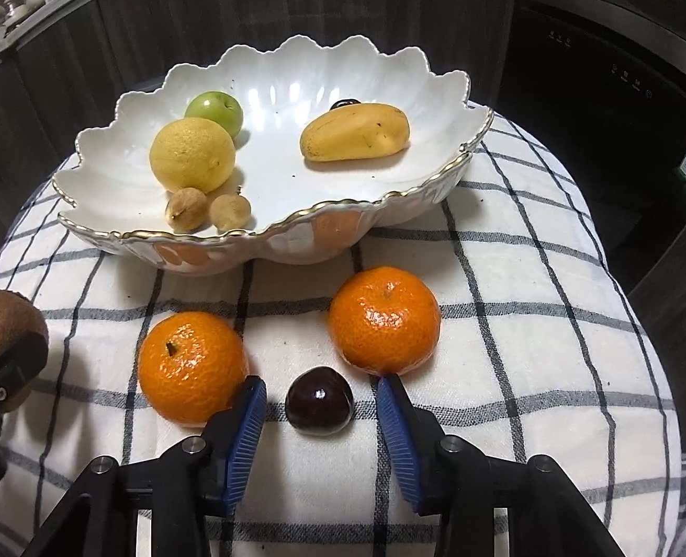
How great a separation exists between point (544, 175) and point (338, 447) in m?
0.268

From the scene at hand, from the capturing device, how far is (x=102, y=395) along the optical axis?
124 mm

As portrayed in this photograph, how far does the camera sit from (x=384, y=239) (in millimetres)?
186

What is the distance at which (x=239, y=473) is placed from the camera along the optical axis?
2.77 inches

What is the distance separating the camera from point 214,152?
174 millimetres

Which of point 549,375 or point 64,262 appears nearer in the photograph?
point 549,375

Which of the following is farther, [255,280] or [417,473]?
[255,280]

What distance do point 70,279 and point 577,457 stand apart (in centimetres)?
32.4

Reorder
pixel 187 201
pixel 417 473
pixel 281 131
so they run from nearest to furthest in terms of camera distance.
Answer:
pixel 417 473
pixel 187 201
pixel 281 131

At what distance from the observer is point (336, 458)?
0.114 metres

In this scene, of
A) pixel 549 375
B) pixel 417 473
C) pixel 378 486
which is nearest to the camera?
pixel 417 473

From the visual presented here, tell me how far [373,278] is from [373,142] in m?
0.112

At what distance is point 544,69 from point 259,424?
29.28 inches

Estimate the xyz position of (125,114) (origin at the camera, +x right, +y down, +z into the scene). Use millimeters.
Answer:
(-182, -146, 204)

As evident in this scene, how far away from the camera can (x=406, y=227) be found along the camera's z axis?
0.192 meters

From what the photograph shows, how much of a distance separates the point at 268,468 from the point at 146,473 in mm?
62

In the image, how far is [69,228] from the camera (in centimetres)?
10.5

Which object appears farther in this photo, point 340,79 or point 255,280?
point 340,79

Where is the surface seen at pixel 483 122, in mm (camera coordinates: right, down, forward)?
(75, -84, 146)

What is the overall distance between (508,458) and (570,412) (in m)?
0.043

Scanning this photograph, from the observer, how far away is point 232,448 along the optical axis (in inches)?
2.82

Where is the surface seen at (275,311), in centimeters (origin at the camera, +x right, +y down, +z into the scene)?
(-3.3, 1.6, 15.7)

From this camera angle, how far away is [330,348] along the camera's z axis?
0.476 ft
